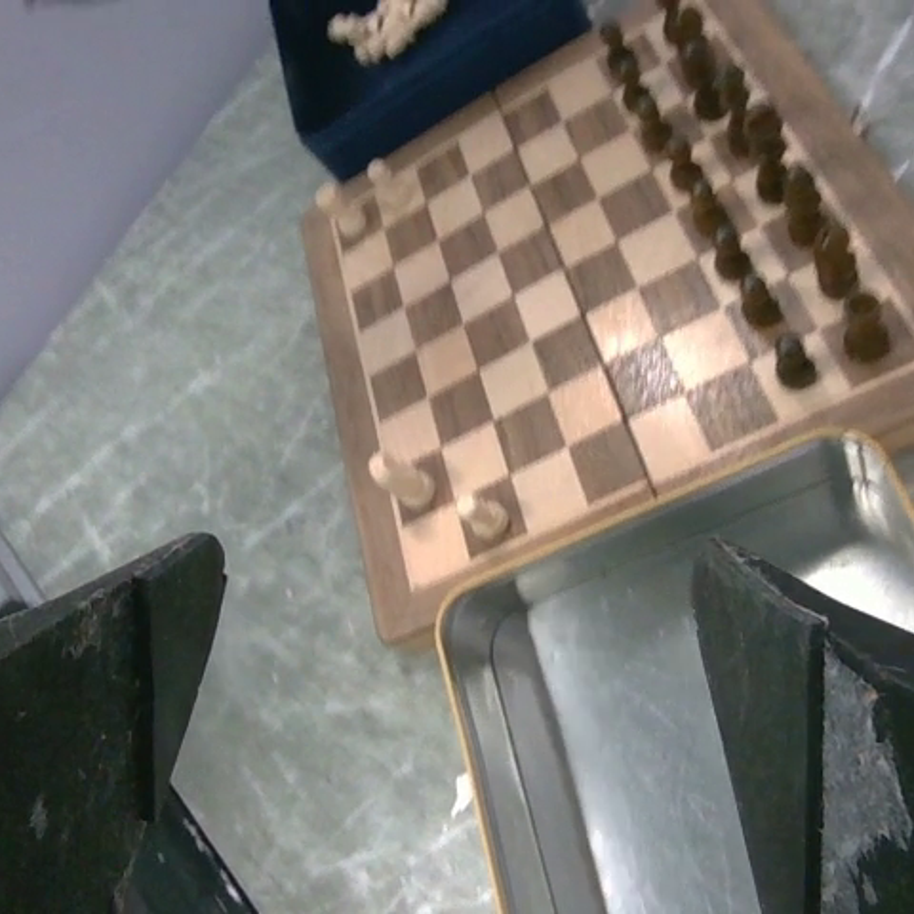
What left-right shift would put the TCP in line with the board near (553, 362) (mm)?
36 mm right

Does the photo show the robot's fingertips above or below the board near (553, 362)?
below

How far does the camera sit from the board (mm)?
~392 mm

